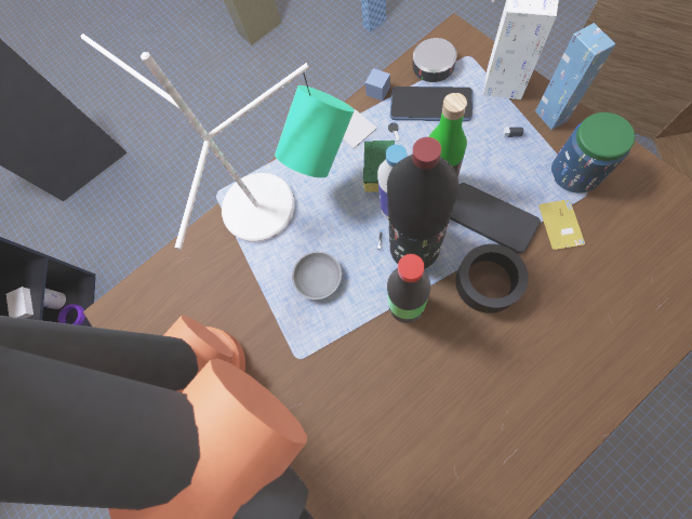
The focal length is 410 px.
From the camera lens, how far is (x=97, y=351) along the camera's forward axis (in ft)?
1.187

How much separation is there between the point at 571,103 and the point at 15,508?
7.185ft

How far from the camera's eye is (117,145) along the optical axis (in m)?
1.920

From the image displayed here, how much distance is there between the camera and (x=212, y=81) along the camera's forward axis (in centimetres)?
206.3

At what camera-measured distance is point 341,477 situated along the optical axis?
63.5cm

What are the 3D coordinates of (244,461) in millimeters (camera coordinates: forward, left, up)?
(276, 68, -135)

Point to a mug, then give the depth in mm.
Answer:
(313, 132), 596 mm

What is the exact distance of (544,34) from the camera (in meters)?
0.651

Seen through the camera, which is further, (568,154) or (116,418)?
(568,154)

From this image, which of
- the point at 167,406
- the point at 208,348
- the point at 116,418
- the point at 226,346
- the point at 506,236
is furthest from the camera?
the point at 506,236

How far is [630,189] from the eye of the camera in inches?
28.31

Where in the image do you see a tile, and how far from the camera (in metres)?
(358, 130), 0.812 metres

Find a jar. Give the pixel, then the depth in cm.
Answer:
(593, 151), 62.1 cm

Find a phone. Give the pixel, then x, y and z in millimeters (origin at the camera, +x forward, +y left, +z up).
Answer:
(425,102), at (809, -156, 308)

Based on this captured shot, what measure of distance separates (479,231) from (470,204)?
2.08 inches

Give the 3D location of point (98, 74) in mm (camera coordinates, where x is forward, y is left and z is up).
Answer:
(2168, 1296, 973)

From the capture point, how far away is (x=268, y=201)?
77.6 centimetres

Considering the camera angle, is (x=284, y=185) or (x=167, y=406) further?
(x=284, y=185)

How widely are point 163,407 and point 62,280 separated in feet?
6.199

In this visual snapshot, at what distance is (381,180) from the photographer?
0.634 meters

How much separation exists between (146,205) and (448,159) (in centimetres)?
165.7
